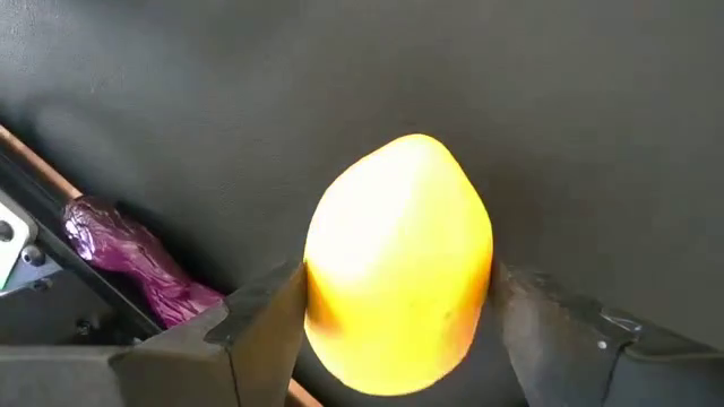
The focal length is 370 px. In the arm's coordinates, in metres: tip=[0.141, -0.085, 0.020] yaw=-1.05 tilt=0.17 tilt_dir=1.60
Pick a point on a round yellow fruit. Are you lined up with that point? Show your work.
Round yellow fruit: at (398, 252)
Where the gripper would land: (399, 271)
Offset right in the picture: about 0.001 m
Offset up in the picture: about 0.013 m
Picture right, in the arm's axes = (cos(yaw), sin(yaw)) = (cos(-1.05), sin(-1.05)) = (0.498, -0.867)
Picture up, in the arm's axes = (-sin(yaw), cos(yaw)) = (0.867, 0.498)
Move = offset right * picture right + offset up * picture up = 0.001 * (0.498, -0.867) + 0.013 * (0.867, 0.498) = (0.012, 0.006) m
New position = tip + move = (0.141, -0.085) + (0.012, 0.006) = (0.153, -0.079) m
Length of the move = sqrt(0.012^2 + 0.006^2) = 0.013 m
Lined up (within 0.02 m)? 0.013 < 0.02, so yes
